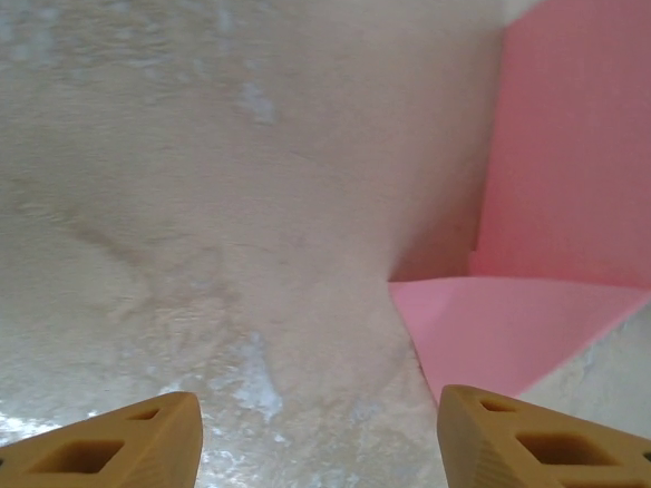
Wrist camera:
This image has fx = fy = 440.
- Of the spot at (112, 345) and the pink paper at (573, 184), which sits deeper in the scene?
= pink paper at (573, 184)
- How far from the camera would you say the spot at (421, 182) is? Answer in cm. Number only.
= 18.5
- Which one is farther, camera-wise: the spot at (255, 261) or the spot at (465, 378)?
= spot at (465, 378)
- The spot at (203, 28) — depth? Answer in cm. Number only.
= 13.2
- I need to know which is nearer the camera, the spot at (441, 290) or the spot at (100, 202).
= spot at (100, 202)
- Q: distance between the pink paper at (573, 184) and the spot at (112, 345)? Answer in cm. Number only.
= 16.2
